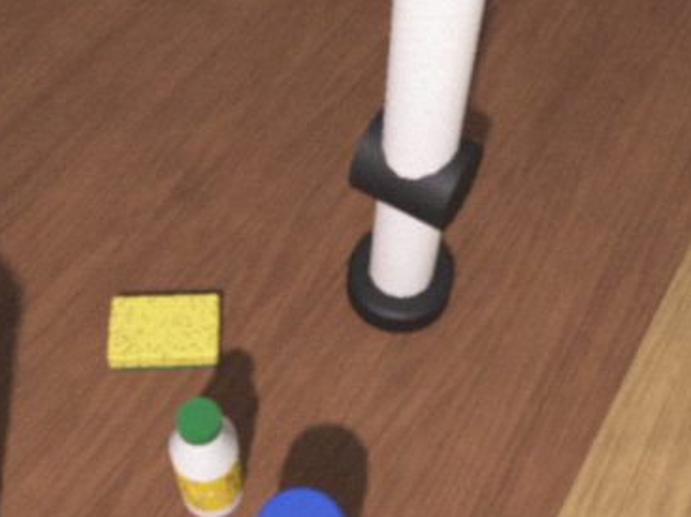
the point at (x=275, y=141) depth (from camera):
1001 mm
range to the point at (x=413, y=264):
830 mm
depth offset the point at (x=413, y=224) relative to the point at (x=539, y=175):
-212 mm
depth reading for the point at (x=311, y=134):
1007 mm
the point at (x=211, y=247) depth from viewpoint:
935 mm
